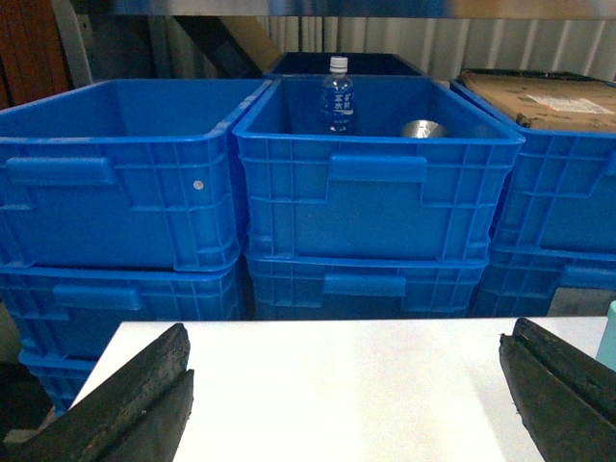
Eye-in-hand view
- pixel (241,172)/pixel (372,166) closer to camera: pixel (372,166)
- pixel (494,246) z distance from camera (inches): 20.6
- d(pixel (241,172), pixel (255,228)) (inches): 2.8
- pixel (512,365) camera range (inches): 4.0
- camera-to-pixel (381,244) distance (inches): 19.2
